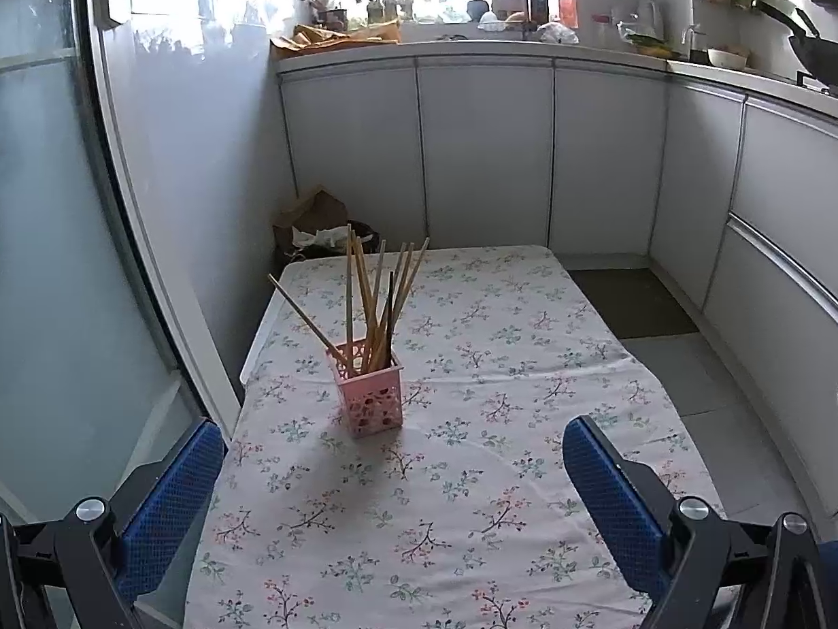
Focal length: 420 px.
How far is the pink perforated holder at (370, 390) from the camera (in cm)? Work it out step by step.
Physical span ≈ 7.0 cm
Edges: (341, 396), (400, 380)
Span in pixels = sqrt((400 - 341)^2 + (396 - 380)^2) = 61 px
Distance = focal length * physical span / span in pixels = 420 * 7.0 / 61 = 48.2 cm
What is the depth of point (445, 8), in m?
1.41
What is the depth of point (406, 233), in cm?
132.1
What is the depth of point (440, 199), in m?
1.25
